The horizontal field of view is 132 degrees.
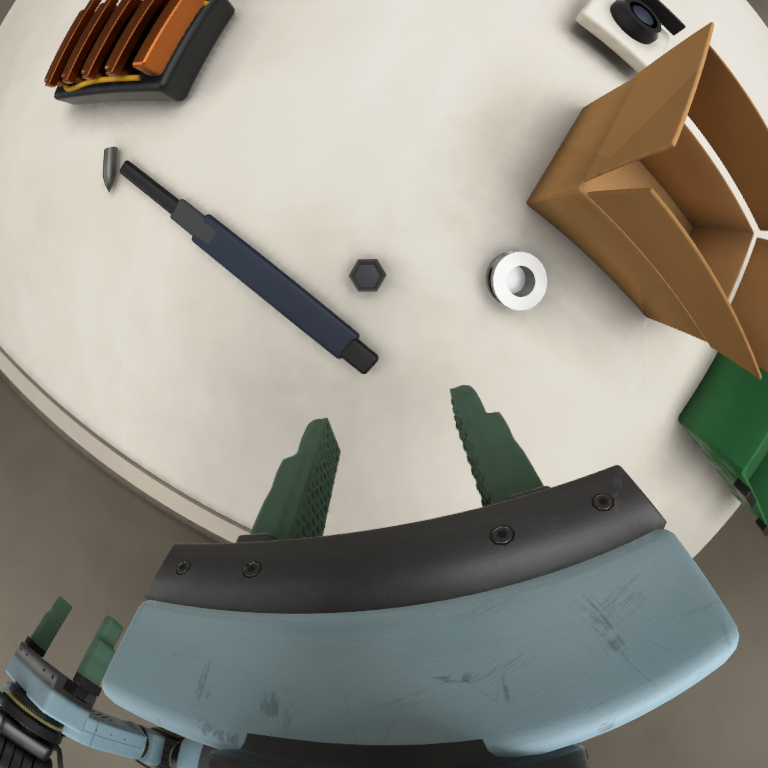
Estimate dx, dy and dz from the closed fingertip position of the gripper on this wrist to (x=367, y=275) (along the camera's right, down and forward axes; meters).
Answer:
(-0.017, -0.100, 0.095)

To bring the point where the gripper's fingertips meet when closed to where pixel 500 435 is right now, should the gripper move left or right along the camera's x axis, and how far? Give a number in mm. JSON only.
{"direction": "right", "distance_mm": 33}

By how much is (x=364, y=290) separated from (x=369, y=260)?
0.079 ft

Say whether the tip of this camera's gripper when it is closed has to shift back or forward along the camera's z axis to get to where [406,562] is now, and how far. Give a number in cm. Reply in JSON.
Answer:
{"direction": "back", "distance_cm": 9.8}

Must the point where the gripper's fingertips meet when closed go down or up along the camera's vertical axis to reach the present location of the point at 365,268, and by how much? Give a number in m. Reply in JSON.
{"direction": "up", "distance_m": 0.105}

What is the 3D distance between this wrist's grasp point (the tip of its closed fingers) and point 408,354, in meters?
0.148

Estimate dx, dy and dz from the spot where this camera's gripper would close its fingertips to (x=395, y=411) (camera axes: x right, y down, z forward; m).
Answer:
(0.007, 0.009, 0.163)

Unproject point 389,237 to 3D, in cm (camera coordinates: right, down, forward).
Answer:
(0.4, -11.9, 25.4)

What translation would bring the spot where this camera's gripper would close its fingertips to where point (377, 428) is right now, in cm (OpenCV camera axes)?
(-1.0, 2.6, 17.0)

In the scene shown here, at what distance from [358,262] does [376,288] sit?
0.98 inches

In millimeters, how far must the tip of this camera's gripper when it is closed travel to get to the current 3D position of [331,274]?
165

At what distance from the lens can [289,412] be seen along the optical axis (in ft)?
1.040

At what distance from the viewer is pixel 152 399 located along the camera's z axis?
0.315 metres

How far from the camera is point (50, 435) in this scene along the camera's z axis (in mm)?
1239

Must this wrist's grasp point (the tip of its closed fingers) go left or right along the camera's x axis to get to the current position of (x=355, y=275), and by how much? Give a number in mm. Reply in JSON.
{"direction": "left", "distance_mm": 26}

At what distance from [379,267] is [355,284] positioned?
0.023 m

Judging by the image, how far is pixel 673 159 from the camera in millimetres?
165

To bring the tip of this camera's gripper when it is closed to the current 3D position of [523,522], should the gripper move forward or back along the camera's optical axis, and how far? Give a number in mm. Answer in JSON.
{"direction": "back", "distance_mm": 98}

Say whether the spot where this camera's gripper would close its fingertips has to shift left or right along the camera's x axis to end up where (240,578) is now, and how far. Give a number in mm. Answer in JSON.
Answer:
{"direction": "left", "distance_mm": 34}

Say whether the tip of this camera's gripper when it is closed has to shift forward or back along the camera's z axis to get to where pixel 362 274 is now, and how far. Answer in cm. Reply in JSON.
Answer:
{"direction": "forward", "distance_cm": 9.5}
